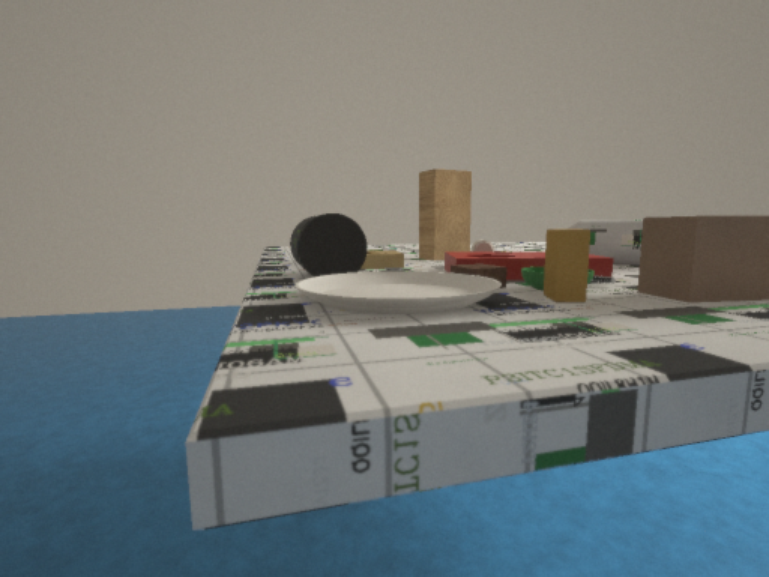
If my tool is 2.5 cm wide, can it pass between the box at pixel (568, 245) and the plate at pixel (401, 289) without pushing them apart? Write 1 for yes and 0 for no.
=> 1
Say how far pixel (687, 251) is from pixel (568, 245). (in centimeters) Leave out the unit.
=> 8.6
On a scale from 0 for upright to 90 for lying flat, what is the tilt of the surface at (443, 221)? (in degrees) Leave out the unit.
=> 0
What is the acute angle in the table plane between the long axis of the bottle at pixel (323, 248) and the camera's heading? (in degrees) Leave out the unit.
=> 17
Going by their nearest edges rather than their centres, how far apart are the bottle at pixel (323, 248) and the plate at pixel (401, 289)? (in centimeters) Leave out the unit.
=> 3.6
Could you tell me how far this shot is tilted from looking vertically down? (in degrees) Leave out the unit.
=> 82
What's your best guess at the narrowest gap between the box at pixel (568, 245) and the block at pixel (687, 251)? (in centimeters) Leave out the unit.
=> 6.3
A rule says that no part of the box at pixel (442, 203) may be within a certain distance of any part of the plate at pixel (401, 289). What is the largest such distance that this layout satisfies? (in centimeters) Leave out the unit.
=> 29.0
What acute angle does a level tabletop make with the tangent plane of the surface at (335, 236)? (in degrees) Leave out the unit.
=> 90
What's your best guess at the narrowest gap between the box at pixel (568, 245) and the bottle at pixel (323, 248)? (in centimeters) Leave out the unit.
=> 17.3
